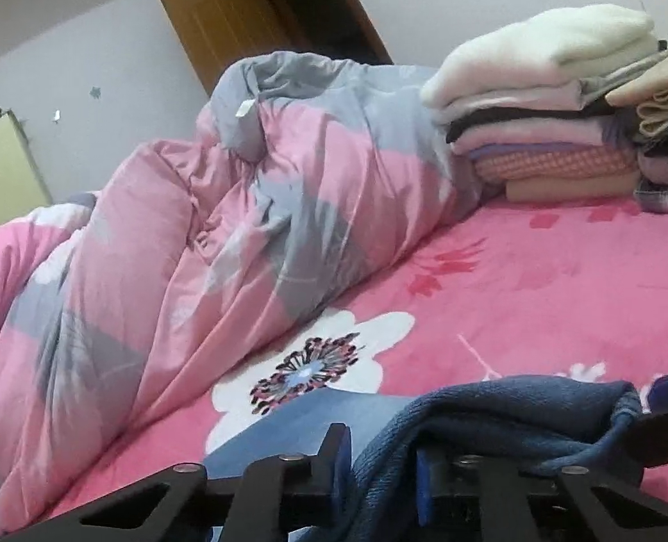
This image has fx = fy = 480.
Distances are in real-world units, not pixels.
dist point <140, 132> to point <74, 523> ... 257.7 centimetres.
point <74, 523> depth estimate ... 6.7 centimetres.
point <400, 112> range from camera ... 73.5 centimetres.
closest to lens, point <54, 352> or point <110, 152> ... Point <54, 352>.
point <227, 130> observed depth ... 73.7 centimetres.
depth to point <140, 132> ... 232.5 centimetres.
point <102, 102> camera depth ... 224.7 centimetres.
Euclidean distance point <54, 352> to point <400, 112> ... 59.6 centimetres.
